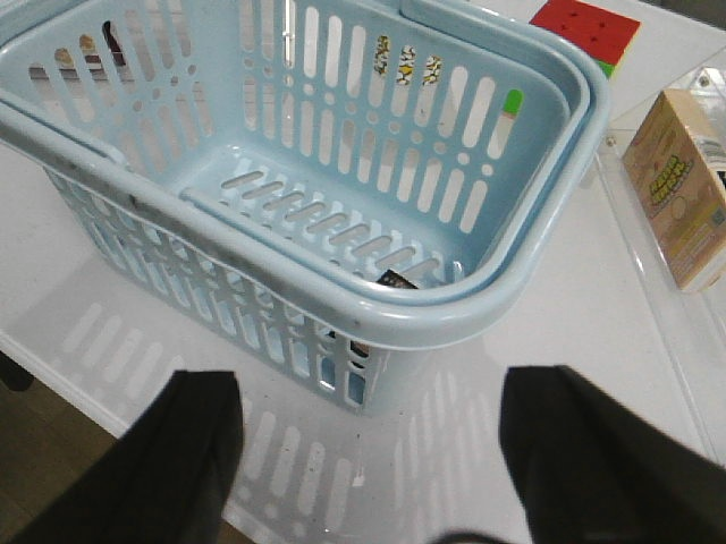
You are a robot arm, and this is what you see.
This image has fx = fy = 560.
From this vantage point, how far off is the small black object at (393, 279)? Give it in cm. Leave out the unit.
41.1
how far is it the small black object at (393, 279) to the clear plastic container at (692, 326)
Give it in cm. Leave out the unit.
24.2
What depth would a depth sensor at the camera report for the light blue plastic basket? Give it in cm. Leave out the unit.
48.3
